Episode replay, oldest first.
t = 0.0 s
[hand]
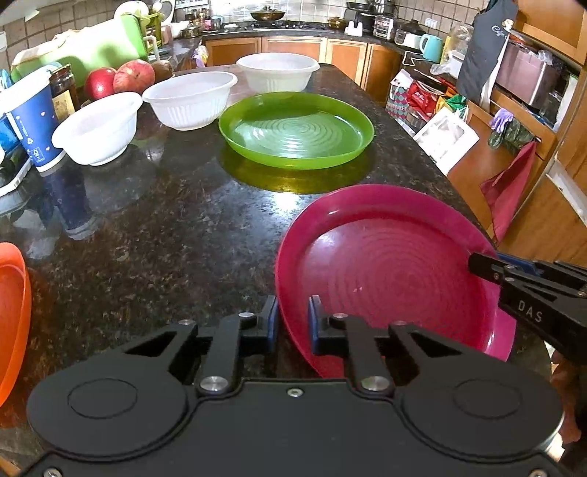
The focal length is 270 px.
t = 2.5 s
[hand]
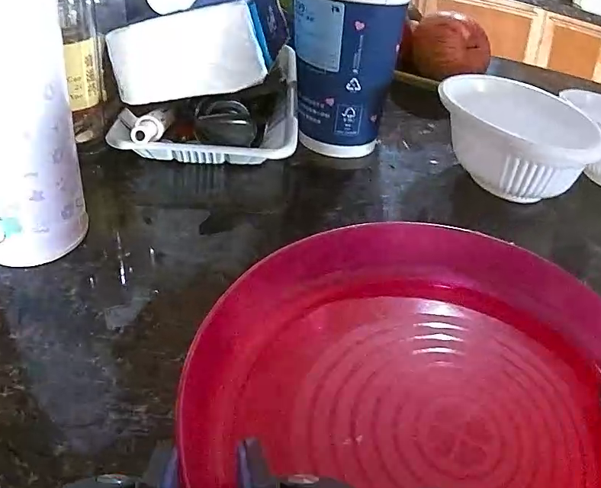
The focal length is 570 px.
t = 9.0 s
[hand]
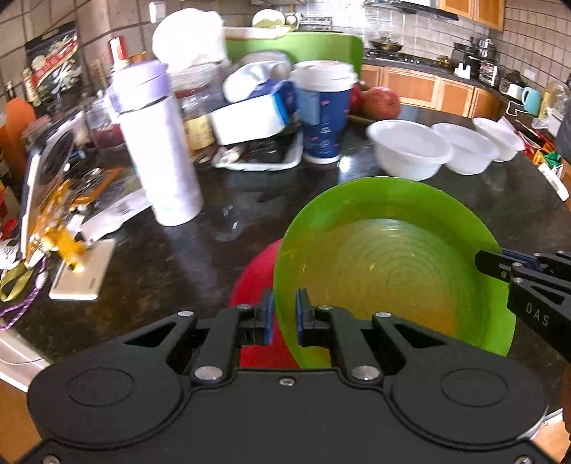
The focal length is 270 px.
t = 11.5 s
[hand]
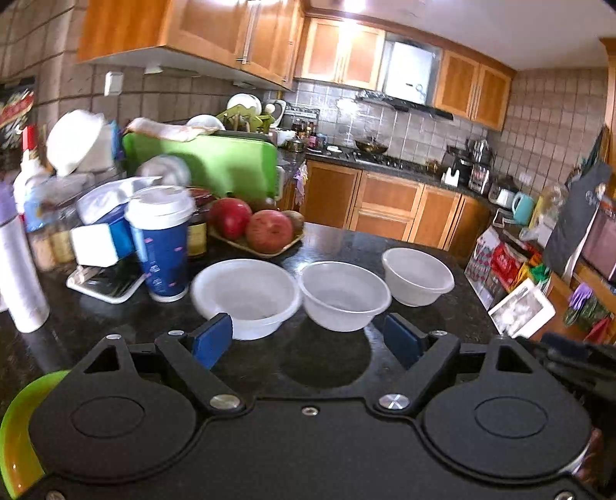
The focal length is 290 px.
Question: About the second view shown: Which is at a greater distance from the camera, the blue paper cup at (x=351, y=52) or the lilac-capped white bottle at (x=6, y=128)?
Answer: The blue paper cup.

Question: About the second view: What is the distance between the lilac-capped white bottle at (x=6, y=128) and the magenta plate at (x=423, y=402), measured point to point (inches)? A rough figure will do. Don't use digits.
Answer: Nine inches.

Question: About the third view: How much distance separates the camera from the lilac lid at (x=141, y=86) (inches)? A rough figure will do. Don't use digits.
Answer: Eight inches.

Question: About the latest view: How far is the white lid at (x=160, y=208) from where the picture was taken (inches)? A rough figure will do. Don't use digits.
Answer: Twelve inches.

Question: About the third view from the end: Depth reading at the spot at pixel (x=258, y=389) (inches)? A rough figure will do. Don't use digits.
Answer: Seven inches.

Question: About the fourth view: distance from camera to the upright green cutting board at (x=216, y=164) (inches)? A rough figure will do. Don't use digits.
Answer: Twenty-five inches.

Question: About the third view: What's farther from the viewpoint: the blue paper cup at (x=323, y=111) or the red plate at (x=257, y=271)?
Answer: The blue paper cup.

